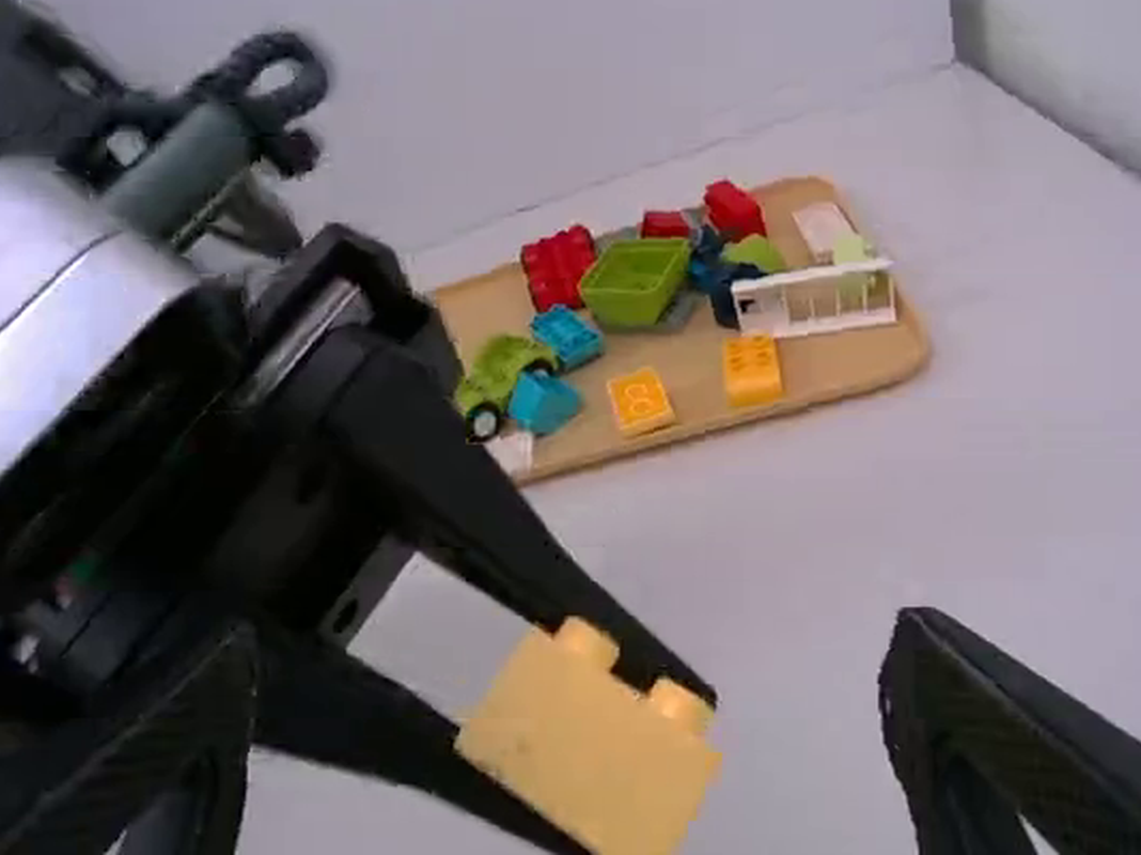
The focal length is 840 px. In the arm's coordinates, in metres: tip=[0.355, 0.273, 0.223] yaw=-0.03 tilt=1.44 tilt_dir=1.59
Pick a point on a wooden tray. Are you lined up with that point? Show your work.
Wooden tray: pixel (827, 368)
Where the gripper would land, going straight down: (655, 802)
Gap right in the picture ≈ 0.076 m
Gap up in the picture ≈ 0.356 m
Picture right, in the arm's axes = (cos(yaw), sin(yaw)) = (cos(-0.03), sin(-0.03)) = (1.000, -0.030)
Picture up, in the arm's axes = (-sin(yaw), cos(yaw)) = (0.030, 1.000)
Move = gap right × picture right + gap up × picture up = 0.076 × (1.000, -0.030) + 0.356 × (0.030, 1.000) = (0.087, 0.354) m
New position = tip + move = (0.355, 0.273) + (0.087, 0.354) = (0.442, 0.627) m
Length of the move = √(0.087² + 0.354²) = 0.365 m
Lined up (within 0.02 m)? 0.365 ≥ 0.02, so no
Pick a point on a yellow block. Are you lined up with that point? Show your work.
Yellow block: pixel (751, 362)
Where the gripper would land, going straight down: (655, 802)
Gap right in the picture ≈ 0.033 m
Gap up in the picture ≈ 0.357 m
Picture right, in the arm's axes = (cos(yaw), sin(yaw)) = (cos(-0.03), sin(-0.03)) = (1.000, -0.030)
Picture up, in the arm's axes = (-sin(yaw), cos(yaw)) = (0.030, 1.000)
Move = gap right × picture right + gap up × picture up = 0.033 × (1.000, -0.030) + 0.357 × (0.030, 1.000) = (0.044, 0.356) m
New position = tip + move = (0.355, 0.273) + (0.044, 0.356) = (0.399, 0.629) m
Length of the move = √(0.044² + 0.356²) = 0.359 m
Lined up (within 0.02 m)? 0.359 ≥ 0.02, so no
